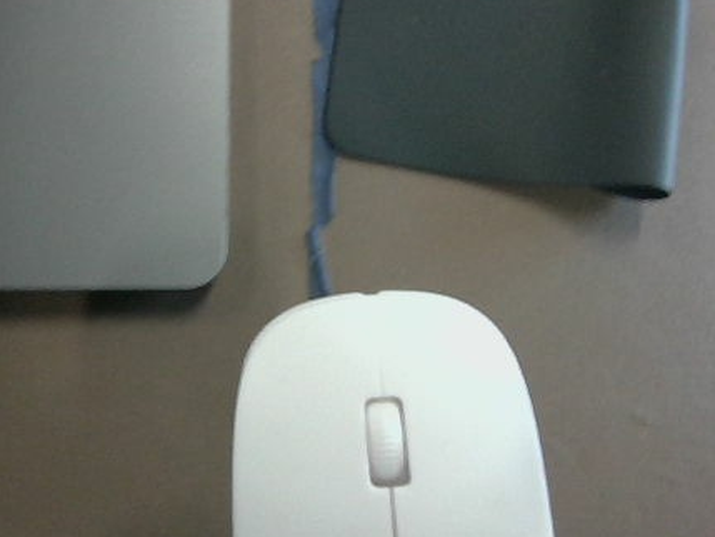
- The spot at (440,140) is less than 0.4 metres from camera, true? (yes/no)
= Yes
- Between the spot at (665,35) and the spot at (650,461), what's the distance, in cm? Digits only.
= 14.9
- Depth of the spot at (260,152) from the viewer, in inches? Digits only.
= 9.7
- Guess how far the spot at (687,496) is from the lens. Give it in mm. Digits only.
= 251
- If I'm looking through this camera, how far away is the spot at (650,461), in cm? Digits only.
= 25.1
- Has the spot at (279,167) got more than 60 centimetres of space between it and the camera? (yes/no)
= No
